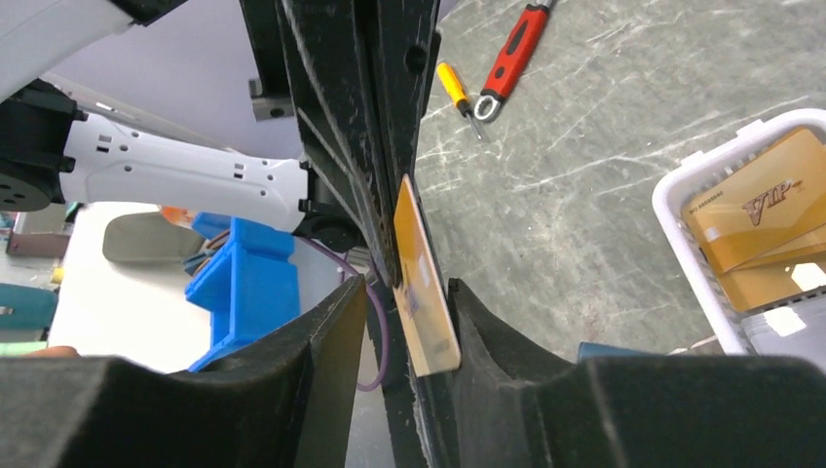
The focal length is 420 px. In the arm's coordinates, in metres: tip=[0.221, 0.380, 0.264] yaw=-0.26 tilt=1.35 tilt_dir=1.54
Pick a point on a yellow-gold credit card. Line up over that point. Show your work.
Yellow-gold credit card: at (423, 288)
Going straight down, the gripper lands at: (405, 285)
Gap right in the picture ≈ 0.014 m
Gap up in the picture ≈ -0.005 m
Picture right, in the arm's axes = (cos(yaw), sin(yaw)) = (cos(-0.26), sin(-0.26)) = (0.966, -0.257)
Picture up, in the arm's axes = (-sin(yaw), cos(yaw)) = (0.257, 0.966)
Move = gap right × picture right + gap up × picture up = 0.014 × (0.966, -0.257) + (-0.005) × (0.257, 0.966) = (0.012, -0.008) m
Goal = tip + move = (0.221, 0.380) + (0.012, -0.008) = (0.233, 0.372) m
Length of the move = √(0.012² + (-0.008)²) = 0.014 m
Lined up already (within 0.02 m)? 0.014 < 0.02, so yes
